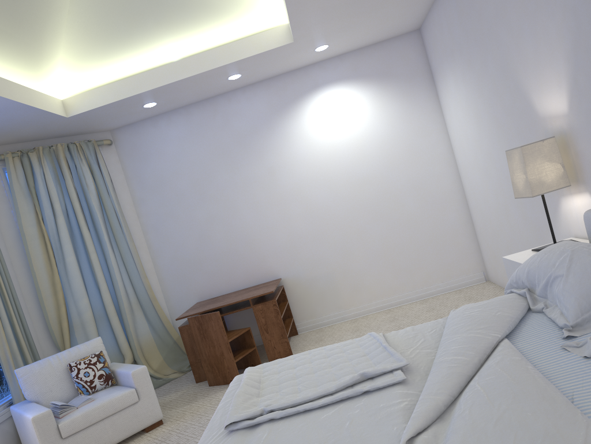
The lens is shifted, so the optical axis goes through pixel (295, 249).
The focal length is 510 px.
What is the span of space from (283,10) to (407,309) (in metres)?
2.85

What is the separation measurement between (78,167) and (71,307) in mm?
1296

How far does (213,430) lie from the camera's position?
1883mm

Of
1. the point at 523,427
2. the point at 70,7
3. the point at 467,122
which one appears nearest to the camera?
the point at 523,427

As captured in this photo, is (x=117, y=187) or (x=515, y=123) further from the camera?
(x=117, y=187)

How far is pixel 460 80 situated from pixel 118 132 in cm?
326

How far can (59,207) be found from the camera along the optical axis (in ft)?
15.1

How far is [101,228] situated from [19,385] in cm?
156

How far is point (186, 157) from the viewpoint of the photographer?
5.09 m

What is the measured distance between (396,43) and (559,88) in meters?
2.57

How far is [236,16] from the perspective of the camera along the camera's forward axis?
408 centimetres

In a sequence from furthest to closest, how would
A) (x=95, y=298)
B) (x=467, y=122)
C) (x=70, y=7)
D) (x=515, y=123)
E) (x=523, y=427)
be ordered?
(x=95, y=298) > (x=467, y=122) > (x=70, y=7) > (x=515, y=123) > (x=523, y=427)

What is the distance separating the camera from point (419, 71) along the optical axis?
16.0 ft

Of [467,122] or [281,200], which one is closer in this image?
[467,122]

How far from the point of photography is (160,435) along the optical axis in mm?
3511

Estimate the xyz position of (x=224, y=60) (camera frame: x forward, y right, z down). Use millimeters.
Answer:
(4162, -580, -1533)

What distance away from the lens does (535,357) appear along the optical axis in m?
1.71

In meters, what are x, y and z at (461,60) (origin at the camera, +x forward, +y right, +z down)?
(3.93, 1.28, -1.45)

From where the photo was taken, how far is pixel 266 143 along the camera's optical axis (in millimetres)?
5031

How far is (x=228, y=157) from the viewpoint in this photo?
199 inches

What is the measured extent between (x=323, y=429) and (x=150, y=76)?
3524 mm

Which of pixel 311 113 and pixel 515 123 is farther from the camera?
pixel 311 113

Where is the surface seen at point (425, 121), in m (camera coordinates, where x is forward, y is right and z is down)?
(4.91, 1.25, -1.23)
